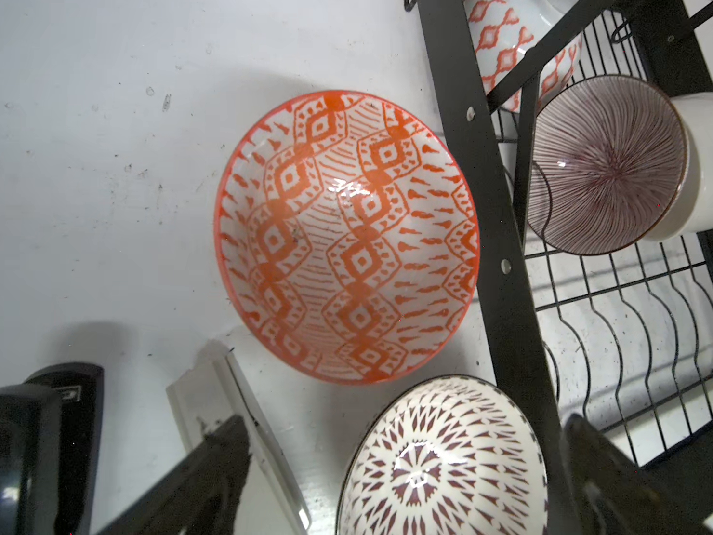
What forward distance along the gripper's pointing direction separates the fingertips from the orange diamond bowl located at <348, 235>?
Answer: approximately 10.4 cm
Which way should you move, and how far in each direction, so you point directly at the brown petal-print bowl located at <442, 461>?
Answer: right by 2.6 cm, then down by 11.6 cm
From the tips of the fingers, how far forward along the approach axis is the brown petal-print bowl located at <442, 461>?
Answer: approximately 6.2 cm
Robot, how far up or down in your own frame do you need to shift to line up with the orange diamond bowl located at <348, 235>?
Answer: up by 0.9 cm
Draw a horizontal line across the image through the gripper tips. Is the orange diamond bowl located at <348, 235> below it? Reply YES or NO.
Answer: NO
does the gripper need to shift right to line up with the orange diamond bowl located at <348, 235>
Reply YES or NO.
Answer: NO
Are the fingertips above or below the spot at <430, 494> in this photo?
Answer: above
